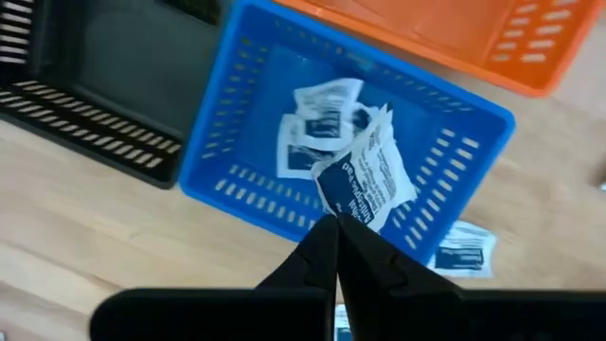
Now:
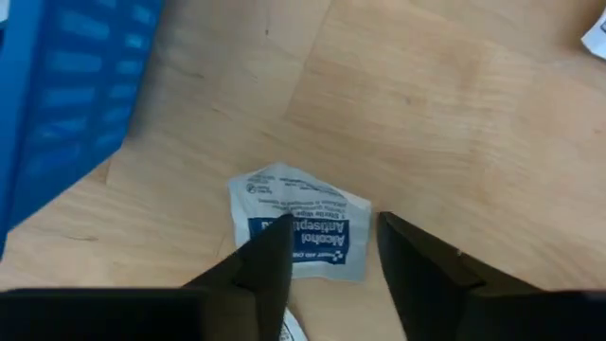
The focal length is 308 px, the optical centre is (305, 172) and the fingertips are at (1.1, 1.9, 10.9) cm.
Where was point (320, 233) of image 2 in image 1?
[470, 255]
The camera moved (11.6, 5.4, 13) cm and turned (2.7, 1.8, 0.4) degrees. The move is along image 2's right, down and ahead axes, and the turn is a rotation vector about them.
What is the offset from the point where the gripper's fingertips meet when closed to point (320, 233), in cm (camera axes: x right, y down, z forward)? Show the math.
In image 1: (470, 255)
Lens distortion: small
Without the rotation = (470, 255) rotated by (-2.7, -1.8, -0.4) degrees = (461, 268)
Parallax in x = 461 − 320 = 141 px
Pixels from centre = 461 − 305 = 156 px
Depth = (focal length × move right − pixels from centre × move ahead) / parallax = (308 × 11.6 − 156 × 13) / 141 = (3572.8 − 2028) / 141 = 1544.8 / 141 = 11.0 cm
Right of the camera = (x − centre x) × depth / focal length = (320 − 305) × 11.0 / 308 = 0.5 cm
Down from the camera = (y − centre y) × depth / focal length = (233 − 172) × 11.0 / 308 = 2.2 cm
From the fingertips = (right, down, depth) − fingertips = (0.5, 2.2, 11.0) − (1.1, 1.9, 10.9) = (-0.6, 0.3, 0.1) cm
Between the fingers? yes
